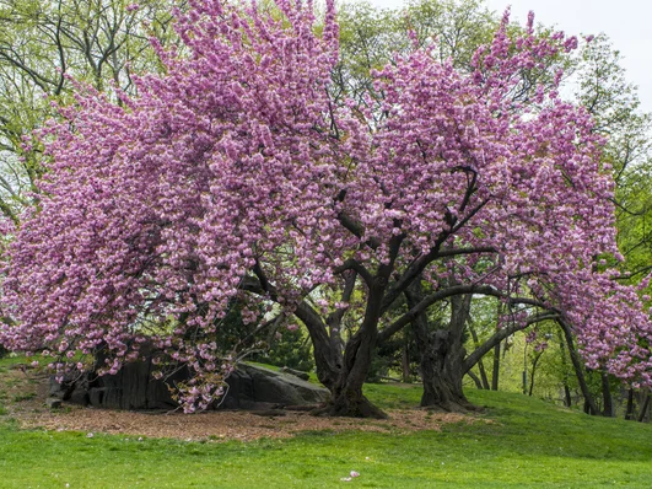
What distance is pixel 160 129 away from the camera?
1646 centimetres

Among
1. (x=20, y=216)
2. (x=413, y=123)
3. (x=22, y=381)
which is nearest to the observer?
(x=413, y=123)

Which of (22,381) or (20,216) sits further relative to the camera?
(22,381)

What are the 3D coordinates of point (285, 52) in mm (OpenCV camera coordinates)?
(-987, -4683, 16272)

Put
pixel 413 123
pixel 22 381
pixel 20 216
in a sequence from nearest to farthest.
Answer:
pixel 413 123 < pixel 20 216 < pixel 22 381

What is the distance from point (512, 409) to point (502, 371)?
43723mm

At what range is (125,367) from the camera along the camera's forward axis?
21.8 m

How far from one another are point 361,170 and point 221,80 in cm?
408

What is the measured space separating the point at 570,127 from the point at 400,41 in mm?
17862

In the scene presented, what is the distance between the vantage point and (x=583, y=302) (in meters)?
16.8

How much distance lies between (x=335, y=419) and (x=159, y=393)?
608cm

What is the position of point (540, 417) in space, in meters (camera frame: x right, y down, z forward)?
(8.43, 6.76, 26.12)

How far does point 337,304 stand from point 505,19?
26.8 ft

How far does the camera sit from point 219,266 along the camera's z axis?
15516 mm

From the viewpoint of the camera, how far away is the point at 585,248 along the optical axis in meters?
16.3

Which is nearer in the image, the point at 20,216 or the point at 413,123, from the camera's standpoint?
the point at 413,123

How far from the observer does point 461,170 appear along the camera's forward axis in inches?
652

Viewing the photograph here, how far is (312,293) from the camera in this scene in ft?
70.9

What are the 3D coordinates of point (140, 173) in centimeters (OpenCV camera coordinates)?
(-457, -174, 1650)

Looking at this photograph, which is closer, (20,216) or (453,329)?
(20,216)

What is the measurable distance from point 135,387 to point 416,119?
41.7 feet

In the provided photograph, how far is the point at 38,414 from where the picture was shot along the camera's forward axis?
19555 mm

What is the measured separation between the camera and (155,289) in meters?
18.1
